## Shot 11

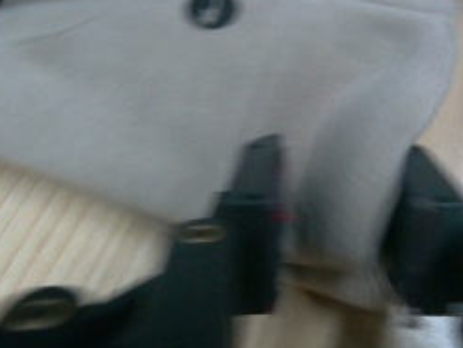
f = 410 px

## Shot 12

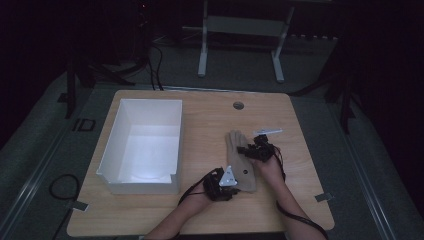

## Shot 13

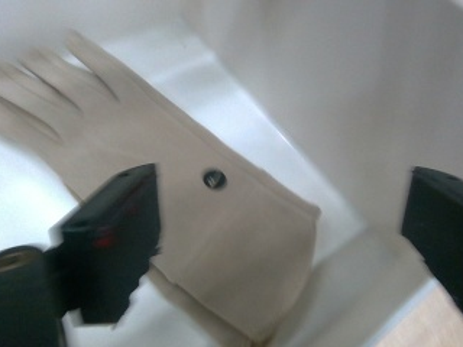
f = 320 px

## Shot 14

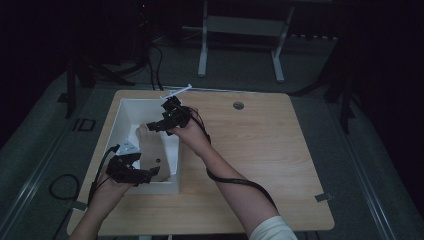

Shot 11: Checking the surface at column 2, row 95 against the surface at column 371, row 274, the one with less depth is the surface at column 371, row 274.
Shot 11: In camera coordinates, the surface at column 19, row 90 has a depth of 136 mm.
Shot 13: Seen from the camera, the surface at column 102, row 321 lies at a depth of 72 mm.
